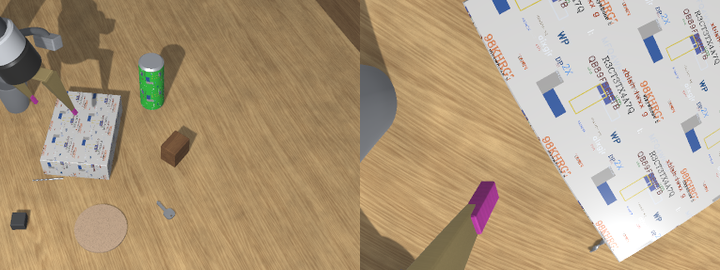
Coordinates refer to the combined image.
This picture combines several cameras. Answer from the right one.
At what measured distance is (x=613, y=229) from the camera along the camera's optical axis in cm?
19.0

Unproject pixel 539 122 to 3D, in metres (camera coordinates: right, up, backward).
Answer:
(-0.001, 0.006, -0.172)

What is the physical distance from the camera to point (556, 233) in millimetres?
249

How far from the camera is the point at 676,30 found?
162 millimetres

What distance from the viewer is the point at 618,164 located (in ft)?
0.590

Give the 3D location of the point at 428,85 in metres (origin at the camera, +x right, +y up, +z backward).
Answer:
(-0.078, 0.033, -0.216)

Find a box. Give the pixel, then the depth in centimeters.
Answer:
(629, 76), 16.8 centimeters

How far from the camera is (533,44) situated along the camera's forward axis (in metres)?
0.162

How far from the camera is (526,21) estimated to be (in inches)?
6.24

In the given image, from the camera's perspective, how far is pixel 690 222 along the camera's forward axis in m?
0.255

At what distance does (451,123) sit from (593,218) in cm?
11.4

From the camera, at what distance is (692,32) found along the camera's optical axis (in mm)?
163
